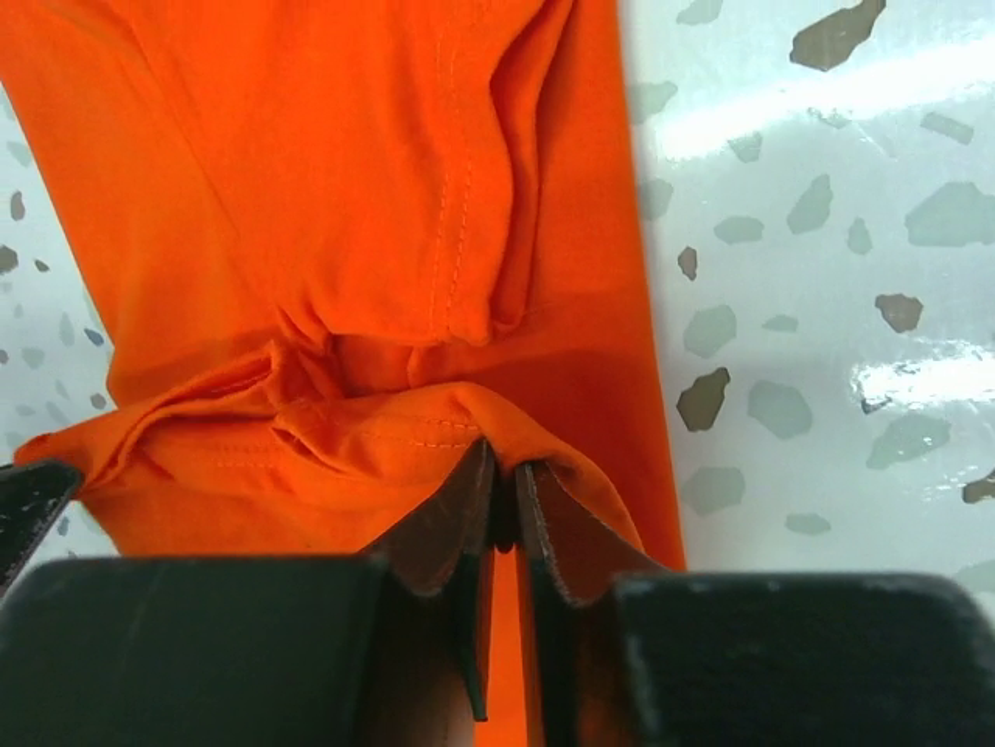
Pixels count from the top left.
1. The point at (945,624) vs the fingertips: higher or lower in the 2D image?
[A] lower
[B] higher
A
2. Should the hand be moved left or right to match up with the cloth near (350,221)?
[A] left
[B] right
A
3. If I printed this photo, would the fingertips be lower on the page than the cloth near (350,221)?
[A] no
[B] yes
B
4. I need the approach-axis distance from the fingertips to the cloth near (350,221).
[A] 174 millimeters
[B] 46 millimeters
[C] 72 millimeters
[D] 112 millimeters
C
